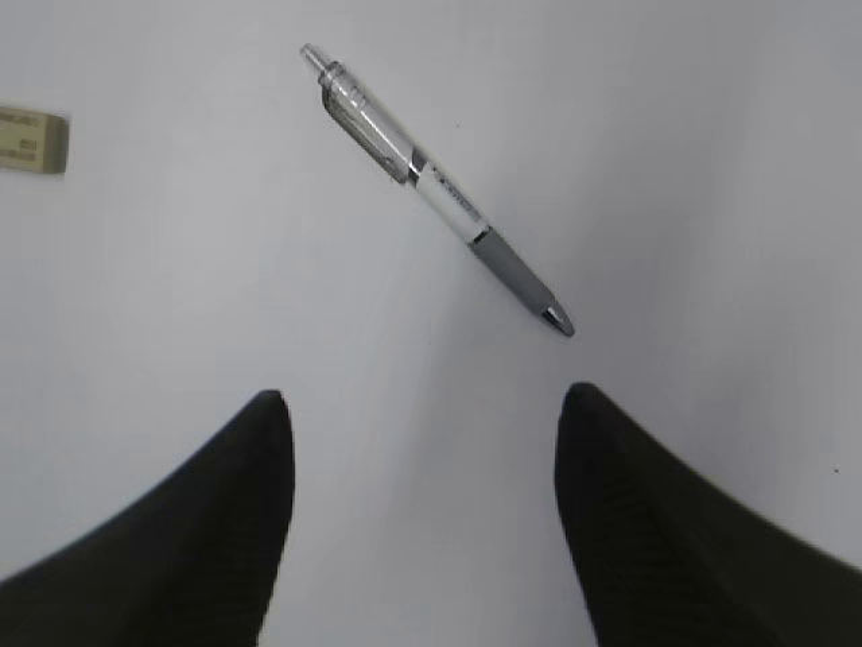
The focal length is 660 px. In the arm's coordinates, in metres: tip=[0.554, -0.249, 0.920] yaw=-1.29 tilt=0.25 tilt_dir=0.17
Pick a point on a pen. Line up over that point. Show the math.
Pen: pixel (439, 190)
Where the gripper would land: (409, 300)
Error right in the image ≈ 0.011 m
Error up in the image ≈ 0.043 m
Image right, in the arm's axes = (cos(yaw), sin(yaw)) = (cos(-1.29), sin(-1.29)) = (0.277, -0.961)
Image up, in the arm's axes = (-sin(yaw), cos(yaw)) = (0.961, 0.277)
Move = error right × image right + error up × image up = 0.011 × (0.277, -0.961) + 0.043 × (0.961, 0.277) = (0.044, 0.001) m
Target = tip + move = (0.554, -0.249) + (0.044, 0.001) = (0.598, -0.248) m
Length of the move = √(0.044² + 0.001²) = 0.044 m
Lined up already (within 0.02 m)? 0.044 ≥ 0.02, so no
